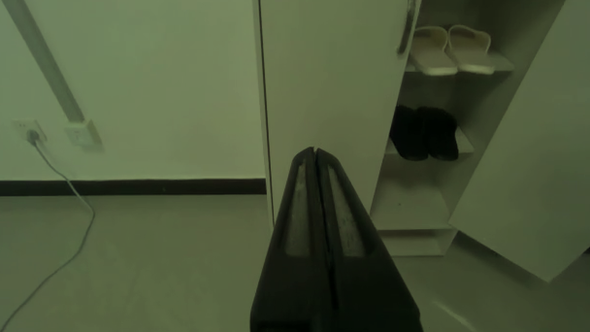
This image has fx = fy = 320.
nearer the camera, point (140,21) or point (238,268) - Point (140,21).
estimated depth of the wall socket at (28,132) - 34.5 inches.
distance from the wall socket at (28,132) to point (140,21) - 19.3 inches.
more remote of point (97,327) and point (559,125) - Point (97,327).
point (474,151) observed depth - 27.8 inches.
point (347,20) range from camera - 18.2 inches.
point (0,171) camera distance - 38.3 inches.
